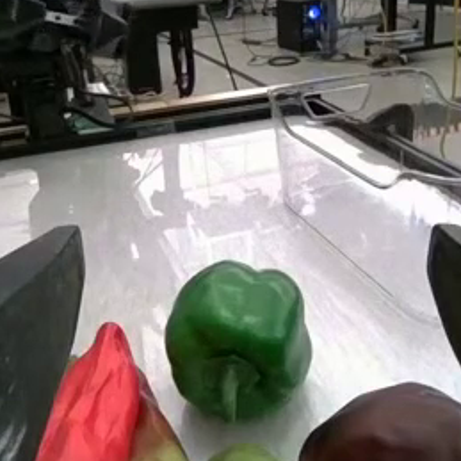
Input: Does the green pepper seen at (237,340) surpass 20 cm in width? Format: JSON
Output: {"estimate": false}
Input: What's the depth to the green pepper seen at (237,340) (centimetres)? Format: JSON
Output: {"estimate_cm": 28.5}
